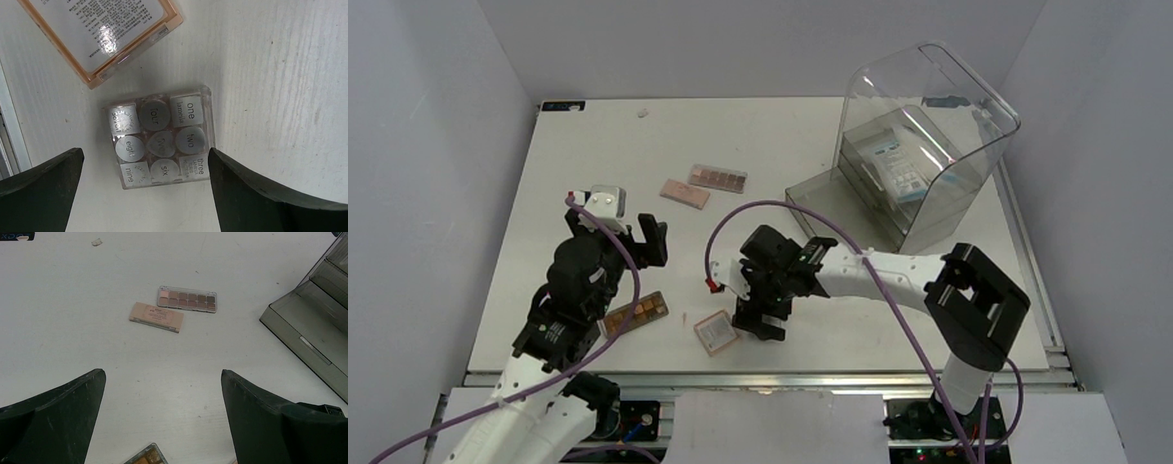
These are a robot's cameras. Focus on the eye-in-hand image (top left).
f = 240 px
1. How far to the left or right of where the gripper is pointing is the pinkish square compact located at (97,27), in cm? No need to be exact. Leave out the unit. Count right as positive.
-3
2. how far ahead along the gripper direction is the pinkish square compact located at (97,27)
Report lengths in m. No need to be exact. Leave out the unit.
0.05
